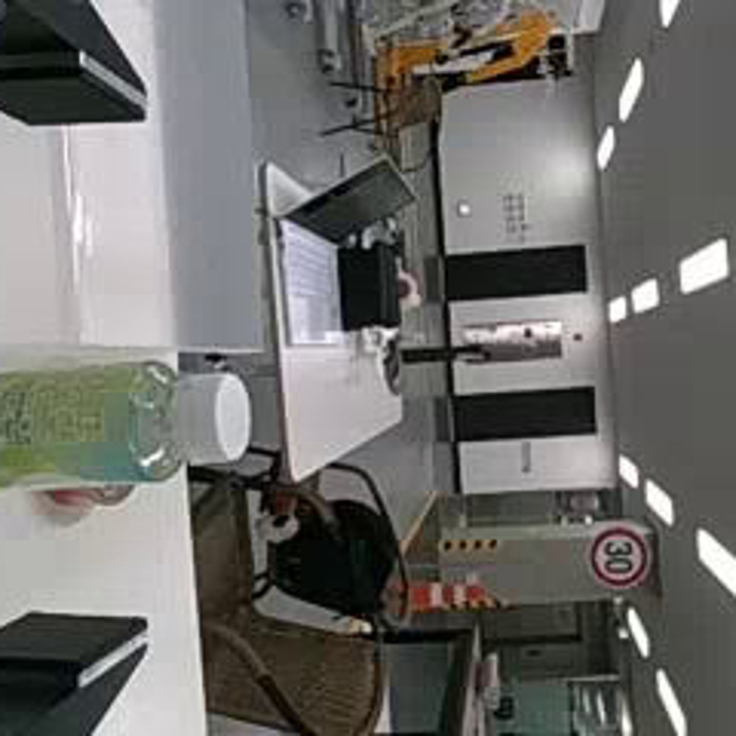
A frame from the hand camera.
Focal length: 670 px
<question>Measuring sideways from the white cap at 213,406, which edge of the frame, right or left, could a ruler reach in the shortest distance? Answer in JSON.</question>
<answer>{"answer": "left"}</answer>
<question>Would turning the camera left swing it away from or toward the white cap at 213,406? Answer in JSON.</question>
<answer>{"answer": "toward"}</answer>
